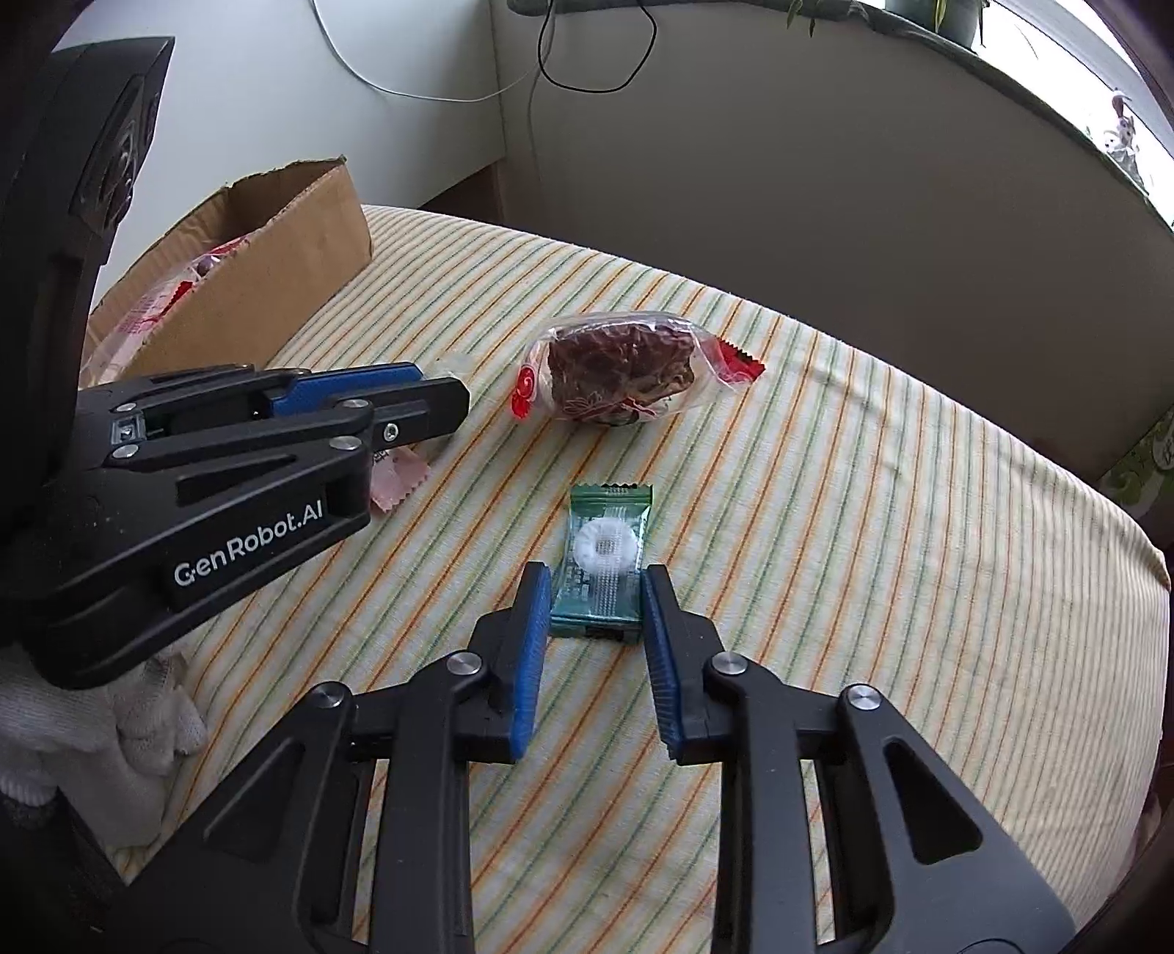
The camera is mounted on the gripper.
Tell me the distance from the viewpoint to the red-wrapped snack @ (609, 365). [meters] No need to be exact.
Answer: 0.13 meters
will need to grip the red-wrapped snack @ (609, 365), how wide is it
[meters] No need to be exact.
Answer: 0.03 meters
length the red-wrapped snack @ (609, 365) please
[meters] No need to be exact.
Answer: 0.07 meters
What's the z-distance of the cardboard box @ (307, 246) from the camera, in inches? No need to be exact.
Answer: 7 inches
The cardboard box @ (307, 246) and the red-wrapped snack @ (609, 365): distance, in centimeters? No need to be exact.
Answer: 16 centimeters
